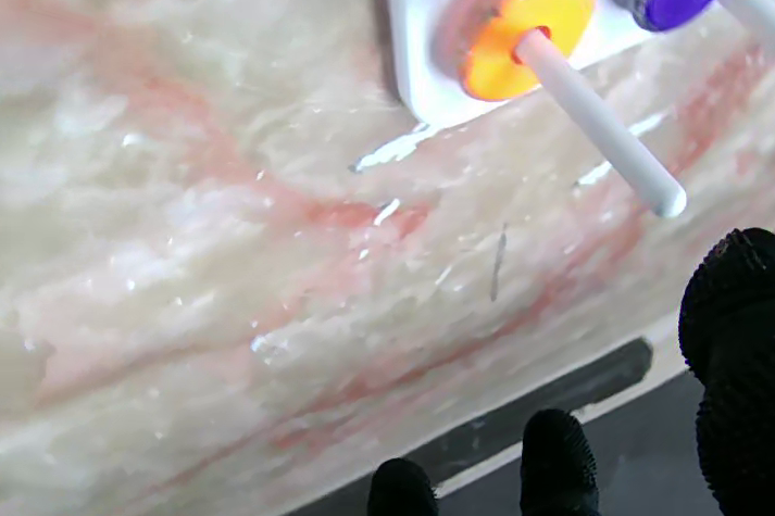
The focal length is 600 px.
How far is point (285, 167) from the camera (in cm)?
22.1
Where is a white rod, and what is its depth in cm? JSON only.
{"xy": [622, 148], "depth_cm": 17.4}
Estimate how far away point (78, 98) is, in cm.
16.0
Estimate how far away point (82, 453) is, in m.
0.321
